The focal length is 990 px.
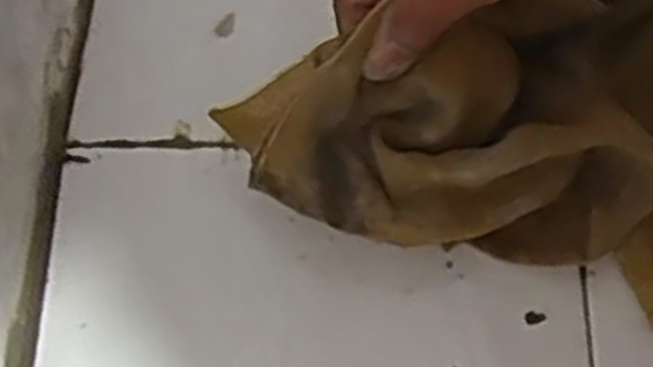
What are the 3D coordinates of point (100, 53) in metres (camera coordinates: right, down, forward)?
(-0.115, -0.067, 0.519)

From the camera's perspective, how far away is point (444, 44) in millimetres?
415

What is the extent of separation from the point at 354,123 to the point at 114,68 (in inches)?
5.80

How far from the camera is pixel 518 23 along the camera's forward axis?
45.0 centimetres

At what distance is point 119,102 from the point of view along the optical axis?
1.656 feet

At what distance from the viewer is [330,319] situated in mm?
465

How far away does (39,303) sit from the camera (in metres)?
0.468

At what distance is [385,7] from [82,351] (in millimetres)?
206

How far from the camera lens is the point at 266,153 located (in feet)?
1.406

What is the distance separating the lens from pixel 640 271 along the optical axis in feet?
1.444

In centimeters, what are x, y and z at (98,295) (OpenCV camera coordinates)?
(-10.3, 5.1, 47.2)

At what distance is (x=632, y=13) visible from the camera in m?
0.482

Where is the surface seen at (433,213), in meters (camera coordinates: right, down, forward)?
(0.047, 0.013, 0.433)

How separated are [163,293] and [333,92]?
13.2 centimetres

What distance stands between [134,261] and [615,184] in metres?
0.229

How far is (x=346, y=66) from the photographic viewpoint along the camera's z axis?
40.9 centimetres
